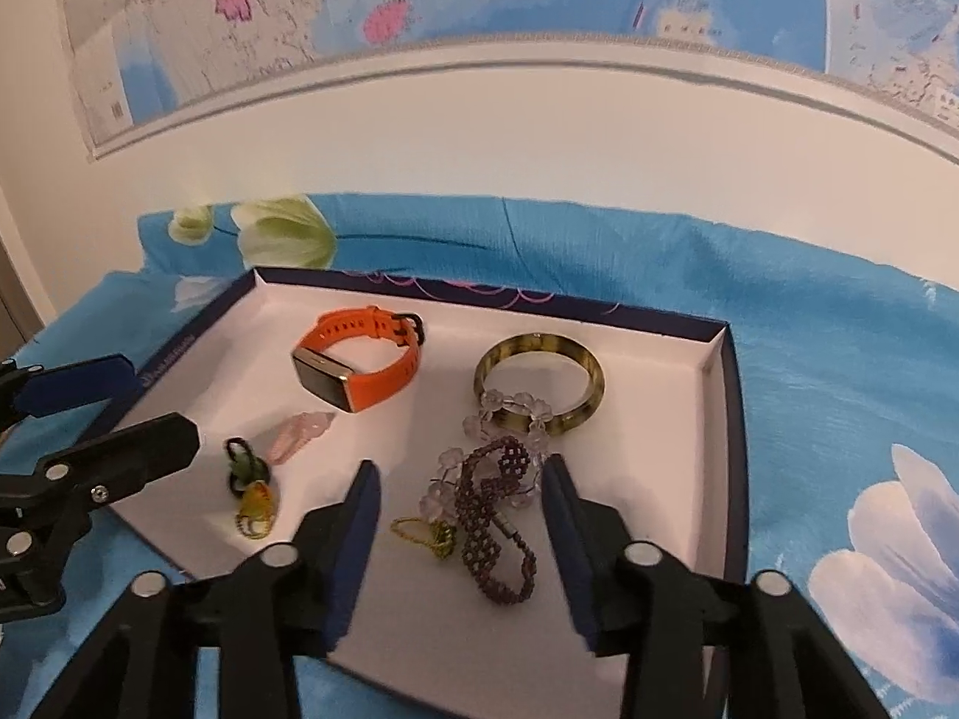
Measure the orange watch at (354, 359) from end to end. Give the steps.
Real span ~ 6.4 cm
Endpoints: (295, 366), (420, 353)
Span in the image = sqrt((420 - 295)**2 + (366 - 353)**2) = 126 px
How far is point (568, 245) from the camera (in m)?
0.27
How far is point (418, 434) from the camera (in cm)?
20.2
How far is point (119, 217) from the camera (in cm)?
49.1
